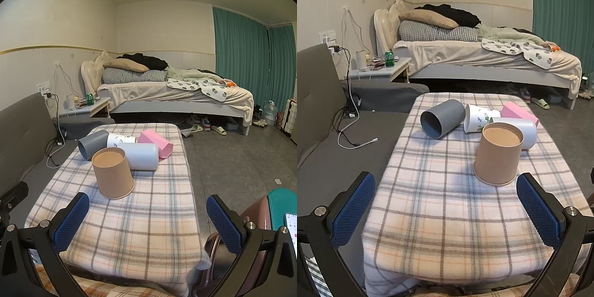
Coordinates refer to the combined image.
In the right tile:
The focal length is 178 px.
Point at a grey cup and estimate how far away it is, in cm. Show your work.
Pixel: (442, 119)
Endpoints: (436, 105), (450, 132)
Apparent size = sqrt((450 - 436)^2 + (132 - 105)^2) = 30 px
Real size ≈ 7.1 cm
Depth = focal length * real size / apparent size = 178 * 7.1 / 30 = 42.1 cm
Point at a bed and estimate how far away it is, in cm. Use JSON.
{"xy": [480, 54], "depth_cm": 149.9}
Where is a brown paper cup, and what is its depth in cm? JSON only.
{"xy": [498, 154], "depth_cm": 26.8}
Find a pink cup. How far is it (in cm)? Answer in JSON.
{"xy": [518, 112], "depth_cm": 41.8}
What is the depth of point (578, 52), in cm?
256.5
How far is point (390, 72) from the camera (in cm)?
110.9
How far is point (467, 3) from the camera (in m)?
2.428
